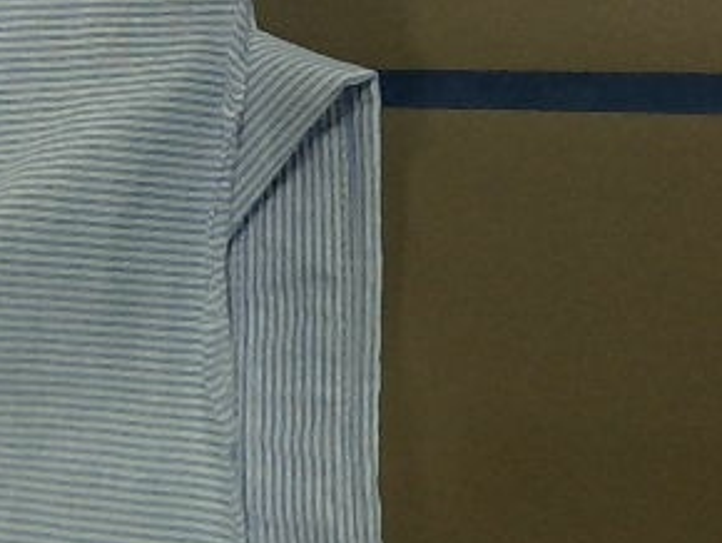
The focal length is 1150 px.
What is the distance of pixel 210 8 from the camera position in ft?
0.938

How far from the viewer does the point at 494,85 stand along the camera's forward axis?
0.939 ft

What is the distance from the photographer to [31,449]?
0.283 m

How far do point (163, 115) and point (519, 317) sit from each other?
101 mm

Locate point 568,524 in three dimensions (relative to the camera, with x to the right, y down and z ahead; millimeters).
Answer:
(48, 59, 276)

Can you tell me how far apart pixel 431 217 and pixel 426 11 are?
0.173ft

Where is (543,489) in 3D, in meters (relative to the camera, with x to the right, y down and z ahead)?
(0.043, 0.051, 0.278)

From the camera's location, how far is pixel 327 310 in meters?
0.286

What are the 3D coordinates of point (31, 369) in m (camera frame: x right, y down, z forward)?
(-0.081, 0.024, 0.281)

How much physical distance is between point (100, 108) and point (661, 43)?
14.0 cm

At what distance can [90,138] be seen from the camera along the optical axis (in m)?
0.289

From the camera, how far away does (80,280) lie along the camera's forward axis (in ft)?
0.934

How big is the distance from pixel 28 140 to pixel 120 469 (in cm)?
8.7

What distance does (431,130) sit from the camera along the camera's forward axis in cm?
28.7

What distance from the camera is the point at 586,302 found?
27.9 cm

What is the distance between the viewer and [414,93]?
0.947 ft

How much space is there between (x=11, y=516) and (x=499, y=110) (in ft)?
0.516

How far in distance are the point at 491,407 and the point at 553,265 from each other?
37mm
